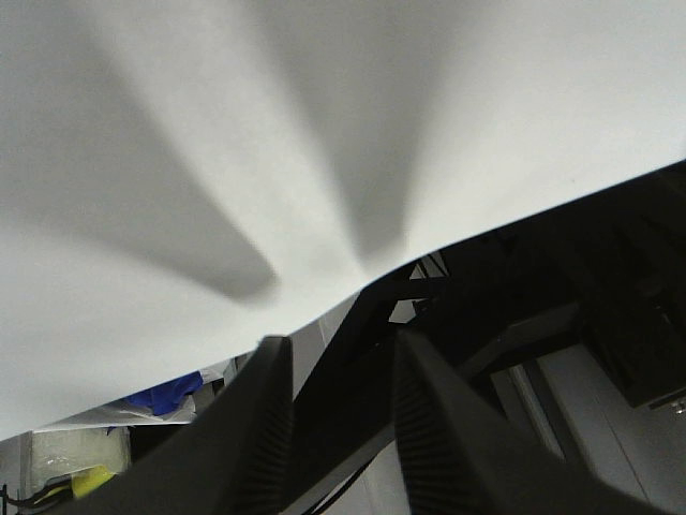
What distance separates the point at 177,293 from the camera in cm? Number only.

10.9

From this vantage point, how far off is the point at 119,318 in cm? Number only.

11.1

Estimate depth: the point at 423,202. (Unit: cm) Number only.

10.3

Which is farther out, the point at 541,191 or the point at 69,116?

point at 541,191

At what distance from the camera does the point at 327,165 appear in cm? Number only.

8.5

distance camera the point at 445,35
(Unit: cm) Number only.

6.9

Find the distance between the point at 445,35 and the point at 119,318. (Unit: cm) Number only.

8.5

